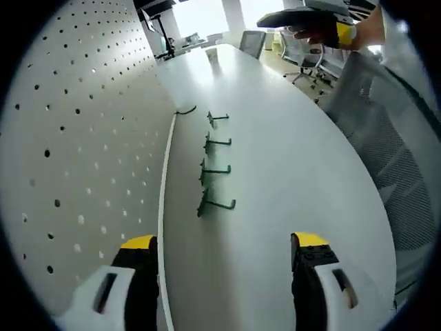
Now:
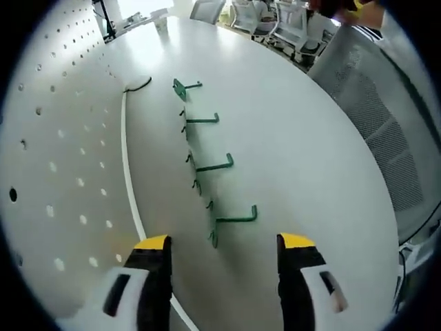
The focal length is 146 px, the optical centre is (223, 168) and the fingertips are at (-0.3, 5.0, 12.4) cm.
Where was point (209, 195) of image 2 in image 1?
[207, 186]
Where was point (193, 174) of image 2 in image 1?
[202, 173]
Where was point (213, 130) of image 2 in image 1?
[224, 150]
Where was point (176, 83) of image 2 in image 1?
[209, 114]
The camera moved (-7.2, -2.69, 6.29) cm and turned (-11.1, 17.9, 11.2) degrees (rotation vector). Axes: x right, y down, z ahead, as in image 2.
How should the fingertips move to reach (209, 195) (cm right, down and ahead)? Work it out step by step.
Same point in image 1: (207, 186)
Lens distortion: small
Corrected for the turn = (207, 186) rotated by (11.1, -17.9, -11.2) degrees = (159, 166)
Parallax in x = 159 - 209 = -50 px
Pixels from centre = 159 - 223 = -64 px
Depth = (focal length * move right - pixels from centre * move ahead) / parallax = (146 * (-7.2) - (-64) * 6.29) / (-50) = (-1051.2 - (-402.56)) / (-50) = -648.64 / (-50) = 13.0 cm
Right of the camera = (x - centre x) * depth / focal length = (209 - 223) * 13.0 / 146 = -1.2 cm
Down from the camera = (y - centre y) * depth / focal length = (195 - 168) * 13.0 / 146 = 2.4 cm
From the fingertips = (right, down, depth) - fingertips = (-1.2, 2.4, 13.0) - (-0.3, 5.0, 12.4) = (-0.9, -2.6, 0.6) cm
Between the fingers? no
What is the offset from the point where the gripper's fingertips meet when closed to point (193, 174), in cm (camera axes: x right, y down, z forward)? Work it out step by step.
Same point in image 1: (202, 173)
Lens distortion: small
Corrected for the turn = (202, 173) rotated by (11.1, -17.9, -11.2) degrees = (150, 153)
Parallax in x = 150 - 193 = -43 px
Pixels from centre = 150 - 223 = -73 px
Depth = (focal length * move right - pixels from centre * move ahead) / parallax = (146 * (-7.2) - (-73) * 6.29) / (-43) = (-1051.2 - (-459.17)) / (-43) = -592.03 / (-43) = 13.8 cm
Right of the camera = (x - centre x) * depth / focal length = (193 - 223) * 13.8 / 146 = -2.8 cm
Down from the camera = (y - centre y) * depth / focal length = (174 - 168) * 13.8 / 146 = 0.6 cm
From the fingertips = (right, down, depth) - fingertips = (-2.8, 0.6, 13.8) - (-0.3, 5.0, 12.4) = (-2.5, -4.4, 1.4) cm
Between the fingers? no
